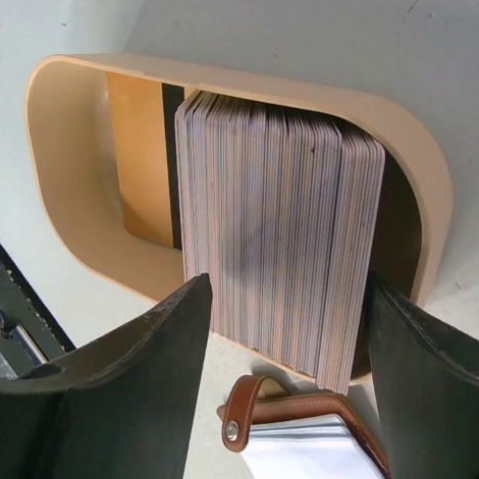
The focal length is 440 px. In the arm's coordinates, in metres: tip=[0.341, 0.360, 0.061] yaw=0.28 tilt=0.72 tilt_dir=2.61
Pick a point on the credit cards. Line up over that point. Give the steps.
Credit cards: pixel (278, 215)
Spot straight below the gripper: (286, 284)
Offset right in the image ≈ 0.000 m
Offset up in the image ≈ 0.026 m
Image right, in the arm's axes = (cos(yaw), sin(yaw)) = (cos(0.28), sin(0.28)) = (0.961, 0.276)
Image up, in the arm's axes = (-sin(yaw), cos(yaw)) = (-0.276, 0.961)
Move = offset right × image right + offset up × image up = 0.000 × (0.961, 0.276) + 0.026 × (-0.276, 0.961) = (-0.007, 0.025) m
Target = tip + move = (0.341, 0.360) + (-0.007, 0.025) = (0.334, 0.385) m
Distance to move = √((-0.007)² + 0.025²) = 0.026 m
Lined up already (within 0.02 m)? 0.026 ≥ 0.02, so no
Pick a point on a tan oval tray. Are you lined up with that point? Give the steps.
Tan oval tray: pixel (426, 163)
Spot straight below the gripper: (286, 284)
Offset right in the image ≈ 0.037 m
Offset up in the image ≈ 0.043 m
Image right, in the arm's axes = (cos(yaw), sin(yaw)) = (cos(0.28), sin(0.28)) = (0.961, 0.276)
Image up, in the arm's axes = (-sin(yaw), cos(yaw)) = (-0.276, 0.961)
Move = offset right × image right + offset up × image up = 0.037 × (0.961, 0.276) + 0.043 × (-0.276, 0.961) = (0.024, 0.052) m
Target = tip + move = (0.341, 0.360) + (0.024, 0.052) = (0.365, 0.412) m
Distance to move = √(0.024² + 0.052²) = 0.057 m
Lined up (within 0.02 m)? 0.057 ≥ 0.02, so no
